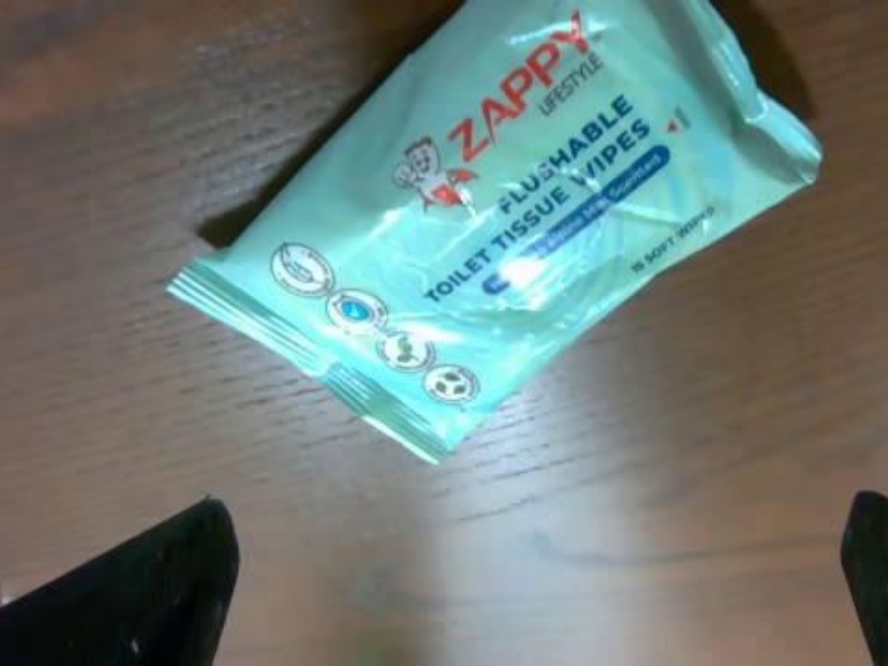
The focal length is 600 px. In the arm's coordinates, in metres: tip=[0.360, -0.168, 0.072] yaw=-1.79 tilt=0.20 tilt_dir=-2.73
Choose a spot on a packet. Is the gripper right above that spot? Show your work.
Packet: at (568, 145)
Spot straight below the gripper: (500, 336)
Error right in the picture ≈ 0.014 m
Error up in the picture ≈ 0.046 m
Picture right, in the arm's axes = (cos(yaw), sin(yaw)) = (cos(-1.79), sin(-1.79)) = (-0.217, -0.976)
Picture up, in the arm's axes = (-sin(yaw), cos(yaw)) = (0.976, -0.217)
Move = error right · picture right + error up · picture up = 0.014 · (-0.217, -0.976) + 0.046 · (0.976, -0.217) = (0.042, -0.024) m
New position = tip + move = (0.360, -0.168) + (0.042, -0.024) = (0.402, -0.192) m
Distance to move = √(0.042² + (-0.024)²) = 0.048 m
Lined up (within 0.02 m)? 0.048 ≥ 0.02, so no
